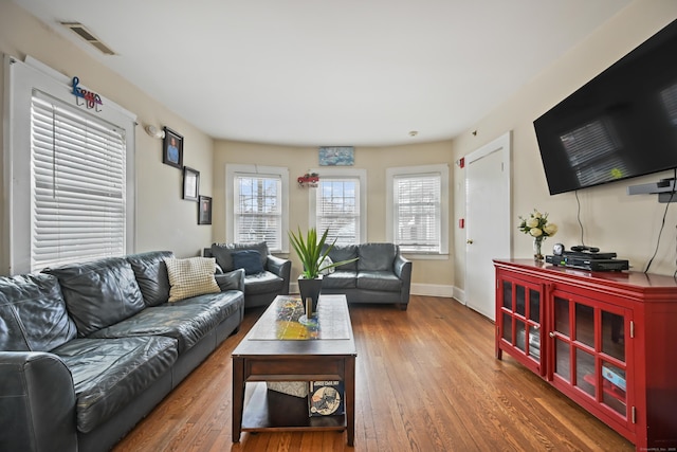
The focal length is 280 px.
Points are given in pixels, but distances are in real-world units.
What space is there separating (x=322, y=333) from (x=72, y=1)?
257cm

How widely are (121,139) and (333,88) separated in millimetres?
2067

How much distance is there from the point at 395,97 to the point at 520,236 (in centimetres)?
195

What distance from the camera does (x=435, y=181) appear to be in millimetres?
4551

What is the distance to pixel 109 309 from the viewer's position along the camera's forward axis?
6.66ft

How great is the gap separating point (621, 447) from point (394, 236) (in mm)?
3417

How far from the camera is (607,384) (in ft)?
4.92

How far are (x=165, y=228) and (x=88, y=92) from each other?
149cm

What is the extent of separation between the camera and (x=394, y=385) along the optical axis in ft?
6.66

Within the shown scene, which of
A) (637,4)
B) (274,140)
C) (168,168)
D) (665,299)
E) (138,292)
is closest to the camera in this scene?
(665,299)

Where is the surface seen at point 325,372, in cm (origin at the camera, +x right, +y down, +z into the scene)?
(-7, 75, 146)

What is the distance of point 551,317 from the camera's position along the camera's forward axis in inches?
74.0

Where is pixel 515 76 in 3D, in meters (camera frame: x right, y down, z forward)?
(1.65, -1.39, 2.65)

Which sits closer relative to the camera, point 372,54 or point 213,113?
point 372,54

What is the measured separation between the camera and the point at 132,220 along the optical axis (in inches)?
109

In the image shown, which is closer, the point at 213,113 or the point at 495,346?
the point at 495,346

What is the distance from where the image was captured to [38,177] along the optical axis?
6.34ft

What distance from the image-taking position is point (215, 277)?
3002 mm

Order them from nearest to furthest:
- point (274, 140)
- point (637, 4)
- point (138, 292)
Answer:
point (637, 4), point (138, 292), point (274, 140)

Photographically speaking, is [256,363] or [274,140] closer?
[256,363]

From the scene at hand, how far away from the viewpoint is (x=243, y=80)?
269 centimetres

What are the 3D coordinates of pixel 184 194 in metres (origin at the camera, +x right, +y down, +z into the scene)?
(-1.98, -0.41, 3.65)

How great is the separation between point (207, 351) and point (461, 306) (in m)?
3.25
